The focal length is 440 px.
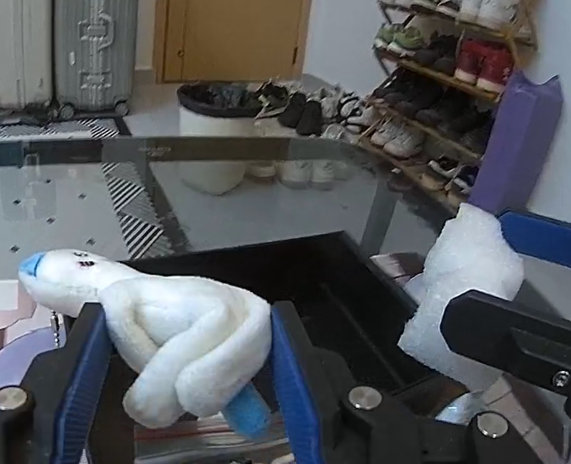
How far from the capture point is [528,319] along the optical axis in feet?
0.35

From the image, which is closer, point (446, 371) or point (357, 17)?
point (446, 371)

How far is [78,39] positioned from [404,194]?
1.50 m

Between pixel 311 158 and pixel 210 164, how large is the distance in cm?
14.6

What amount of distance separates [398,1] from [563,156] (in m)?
0.83

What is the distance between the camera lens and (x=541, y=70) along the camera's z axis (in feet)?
4.35

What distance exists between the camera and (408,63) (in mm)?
1602

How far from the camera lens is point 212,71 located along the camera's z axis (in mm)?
2361

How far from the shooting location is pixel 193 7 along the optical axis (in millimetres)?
2092

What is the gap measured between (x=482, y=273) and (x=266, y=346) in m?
0.08

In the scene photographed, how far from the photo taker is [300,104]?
6.387ft

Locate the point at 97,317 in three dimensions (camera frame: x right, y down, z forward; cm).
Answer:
(-4.7, 2.3, 10.4)

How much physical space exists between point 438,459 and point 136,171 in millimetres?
447

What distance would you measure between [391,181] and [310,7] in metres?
2.23

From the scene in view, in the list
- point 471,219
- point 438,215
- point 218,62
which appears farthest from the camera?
point 218,62

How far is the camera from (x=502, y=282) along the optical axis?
0.484 feet

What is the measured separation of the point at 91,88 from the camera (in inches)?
63.21

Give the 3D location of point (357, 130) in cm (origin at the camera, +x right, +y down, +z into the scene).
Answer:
(34.2, -45.5, 198.2)

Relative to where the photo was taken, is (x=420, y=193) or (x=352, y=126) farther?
(x=352, y=126)

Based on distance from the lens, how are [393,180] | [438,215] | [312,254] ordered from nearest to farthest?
[312,254]
[438,215]
[393,180]

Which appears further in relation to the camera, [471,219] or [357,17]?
[357,17]

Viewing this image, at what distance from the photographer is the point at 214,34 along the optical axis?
7.322ft

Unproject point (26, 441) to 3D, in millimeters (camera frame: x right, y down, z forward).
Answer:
(-45, 40, 65)
